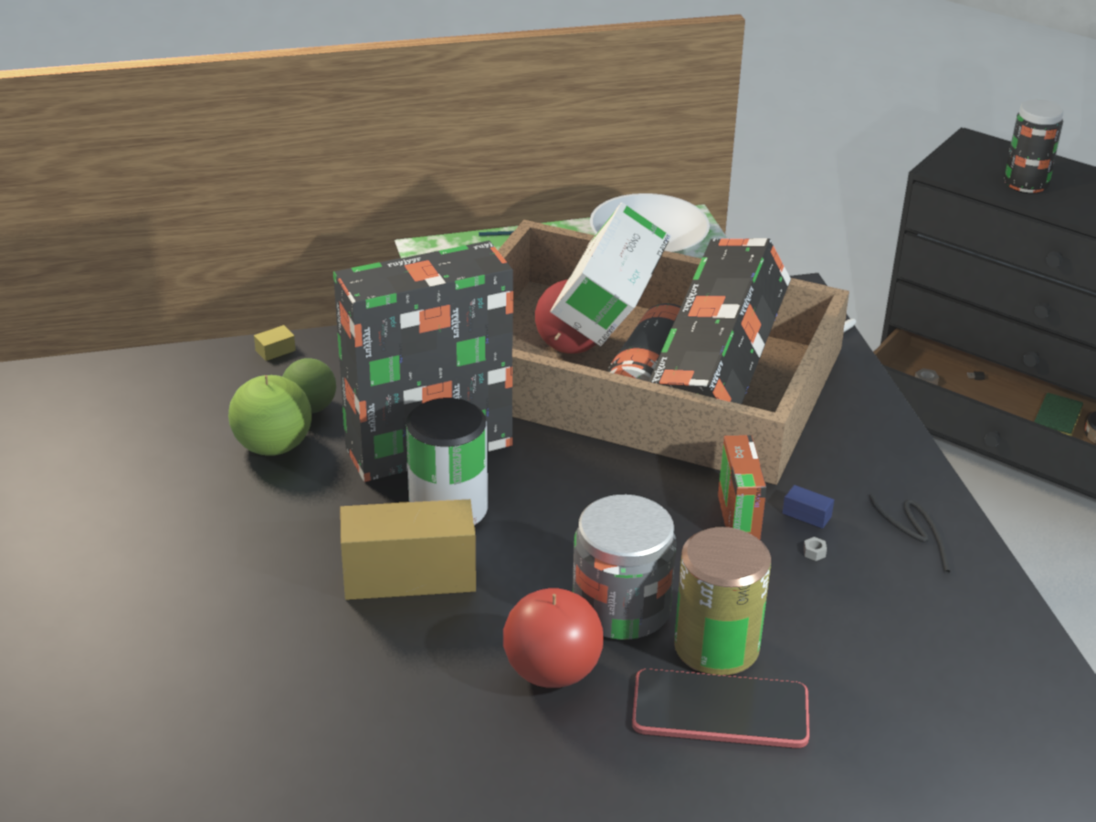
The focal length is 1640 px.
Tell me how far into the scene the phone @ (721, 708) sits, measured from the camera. 136 cm
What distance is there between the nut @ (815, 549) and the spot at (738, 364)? 21 cm
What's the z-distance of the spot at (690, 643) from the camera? 139 cm
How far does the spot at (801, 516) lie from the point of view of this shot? 156 cm
